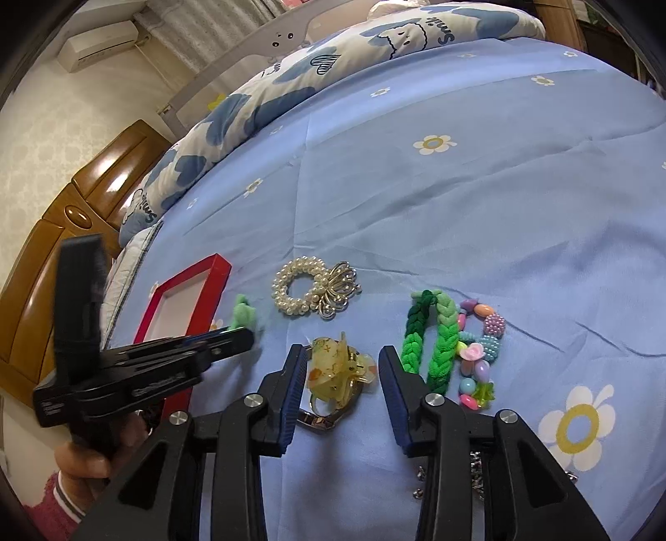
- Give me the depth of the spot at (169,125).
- roughly 123.6 centimetres
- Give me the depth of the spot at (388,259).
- roughly 19.5 centimetres
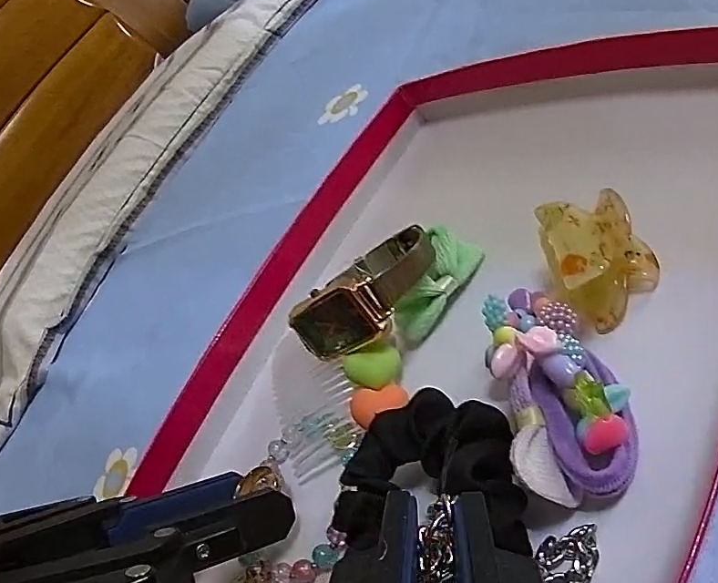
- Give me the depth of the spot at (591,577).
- roughly 11.6 centimetres
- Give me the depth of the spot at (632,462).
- roughly 12.4 centimetres
